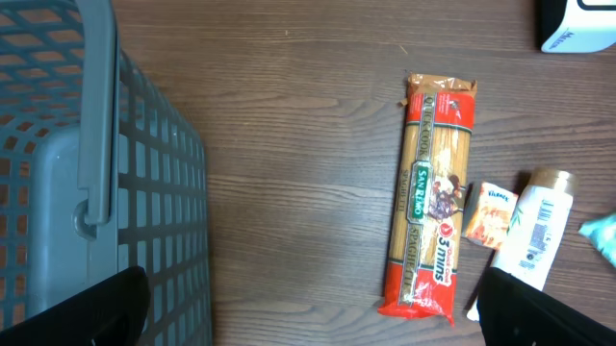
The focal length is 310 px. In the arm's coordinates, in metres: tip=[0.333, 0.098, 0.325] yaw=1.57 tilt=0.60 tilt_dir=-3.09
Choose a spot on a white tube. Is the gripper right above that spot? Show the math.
White tube: at (525, 256)
Where the gripper would land: (316, 233)
Error right in the image: about 0.253 m
Error up in the image: about -0.023 m
Image right, in the arm's axes = (cos(yaw), sin(yaw)) = (cos(1.57), sin(1.57)) = (0.001, 1.000)
Image up, in the arm's axes = (-sin(yaw), cos(yaw)) = (-1.000, 0.001)
Move = error right * image right + error up * image up = 0.253 * (0.001, 1.000) + (-0.023) * (-1.000, 0.001) = (0.023, 0.253) m
Goal = tip + move = (0.333, 0.098) + (0.023, 0.253) = (0.356, 0.351) m
Distance to move = sqrt(0.023^2 + 0.253^2) = 0.254 m
Lined up (within 0.02 m)? 0.254 >= 0.02, so no
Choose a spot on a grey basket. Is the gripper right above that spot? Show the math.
Grey basket: at (103, 207)
Where the gripper would land: (316, 233)
Error right in the image: about -0.107 m
Error up in the image: about 0.024 m
Image right, in the arm's axes = (cos(yaw), sin(yaw)) = (cos(1.57), sin(1.57)) = (0.001, 1.000)
Image up, in the arm's axes = (-sin(yaw), cos(yaw)) = (-1.000, 0.001)
Move = error right * image right + error up * image up = -0.107 * (0.001, 1.000) + 0.024 * (-1.000, 0.001) = (-0.024, -0.107) m
Goal = tip + move = (0.333, 0.098) + (-0.024, -0.107) = (0.309, -0.009) m
Distance to move = sqrt((-0.024)^2 + (-0.107)^2) = 0.110 m
Lined up (within 0.02 m)? 0.110 >= 0.02, so no
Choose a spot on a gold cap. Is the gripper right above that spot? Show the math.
Gold cap: at (554, 179)
Where the gripper would land: (316, 233)
Error right in the image: about 0.286 m
Error up in the image: about 0.069 m
Image right, in the arm's axes = (cos(yaw), sin(yaw)) = (cos(1.57), sin(1.57)) = (0.001, 1.000)
Image up, in the arm's axes = (-sin(yaw), cos(yaw)) = (-1.000, 0.001)
Move = error right * image right + error up * image up = 0.286 * (0.001, 1.000) + 0.069 * (-1.000, 0.001) = (-0.069, 0.286) m
Goal = tip + move = (0.333, 0.098) + (-0.069, 0.286) = (0.264, 0.384) m
Distance to move = sqrt((-0.069)^2 + 0.286^2) = 0.294 m
Lined up (within 0.02 m)? 0.294 >= 0.02, so no
